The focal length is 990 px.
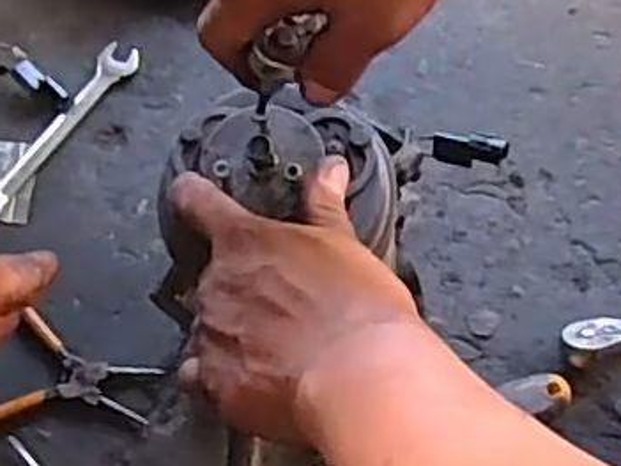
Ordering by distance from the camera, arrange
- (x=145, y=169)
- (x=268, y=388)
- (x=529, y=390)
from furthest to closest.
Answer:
(x=145, y=169)
(x=529, y=390)
(x=268, y=388)

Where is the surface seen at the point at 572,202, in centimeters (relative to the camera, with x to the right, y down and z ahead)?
(18.8, -2.1, 72.3)

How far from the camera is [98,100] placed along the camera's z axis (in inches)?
28.66

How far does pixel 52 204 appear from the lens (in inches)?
27.40

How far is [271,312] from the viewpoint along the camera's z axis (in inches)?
15.37

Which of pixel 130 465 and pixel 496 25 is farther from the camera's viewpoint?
pixel 496 25

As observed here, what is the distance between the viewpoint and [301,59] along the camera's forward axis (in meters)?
0.405

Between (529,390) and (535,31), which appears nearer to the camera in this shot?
(529,390)

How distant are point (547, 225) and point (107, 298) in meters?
0.316

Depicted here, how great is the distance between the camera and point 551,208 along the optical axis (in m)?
0.720

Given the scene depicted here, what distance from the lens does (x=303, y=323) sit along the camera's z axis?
1.238ft

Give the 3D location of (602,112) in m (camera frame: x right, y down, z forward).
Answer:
(0.215, -0.088, 0.748)

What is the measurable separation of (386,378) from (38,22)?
539 mm

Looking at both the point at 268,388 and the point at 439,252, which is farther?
the point at 439,252

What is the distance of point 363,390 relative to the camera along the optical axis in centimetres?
32.5

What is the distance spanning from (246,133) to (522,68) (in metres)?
0.347

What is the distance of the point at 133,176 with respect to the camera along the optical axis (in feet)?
2.344

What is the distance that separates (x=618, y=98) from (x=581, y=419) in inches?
9.62

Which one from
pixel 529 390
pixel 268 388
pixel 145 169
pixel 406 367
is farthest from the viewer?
pixel 145 169

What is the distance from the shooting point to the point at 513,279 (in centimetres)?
69.9

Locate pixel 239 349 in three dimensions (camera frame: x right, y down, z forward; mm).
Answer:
(-29, 48, 399)

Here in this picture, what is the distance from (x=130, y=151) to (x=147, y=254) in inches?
3.23

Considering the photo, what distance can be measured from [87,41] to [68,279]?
0.644 ft
